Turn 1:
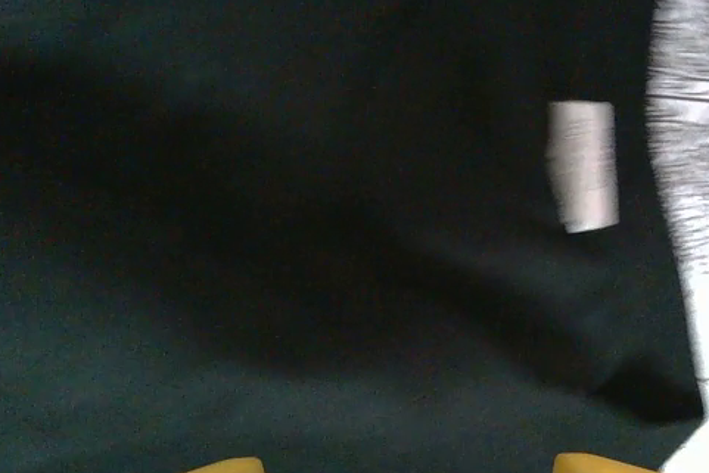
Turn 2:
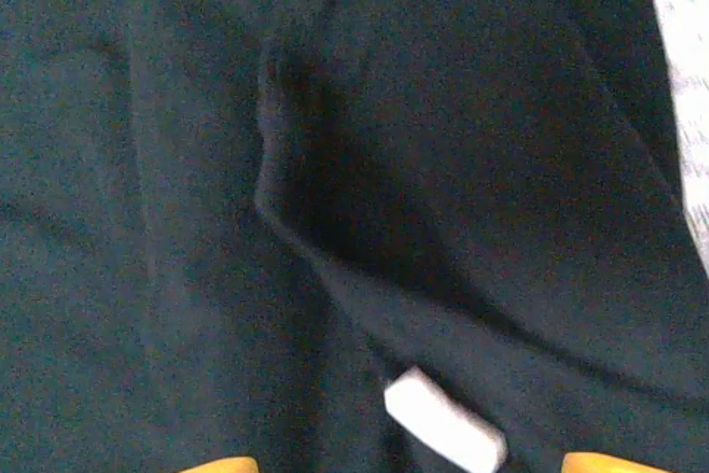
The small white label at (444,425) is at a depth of 6.1 inches.
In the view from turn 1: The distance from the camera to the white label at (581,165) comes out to 6.5 inches.
